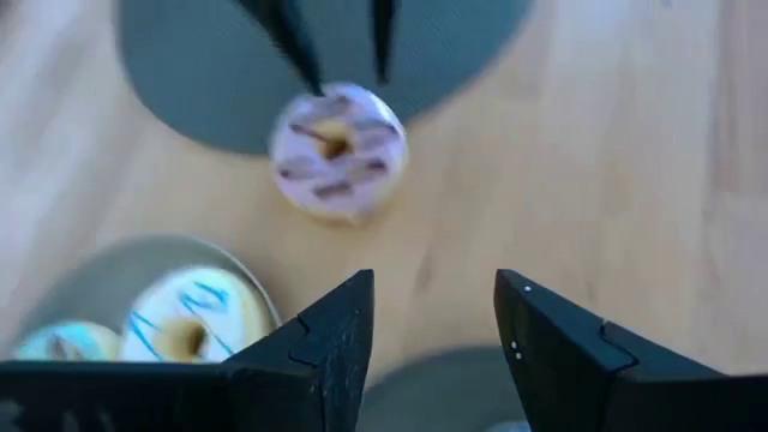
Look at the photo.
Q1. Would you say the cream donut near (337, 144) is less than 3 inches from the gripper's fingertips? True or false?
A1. false

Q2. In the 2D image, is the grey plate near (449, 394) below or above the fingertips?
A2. below

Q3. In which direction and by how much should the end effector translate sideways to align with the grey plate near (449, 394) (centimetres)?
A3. right by 2.5 centimetres

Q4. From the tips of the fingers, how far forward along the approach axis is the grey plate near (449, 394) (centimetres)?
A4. 7.8 centimetres

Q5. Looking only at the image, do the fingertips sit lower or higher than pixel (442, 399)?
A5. higher

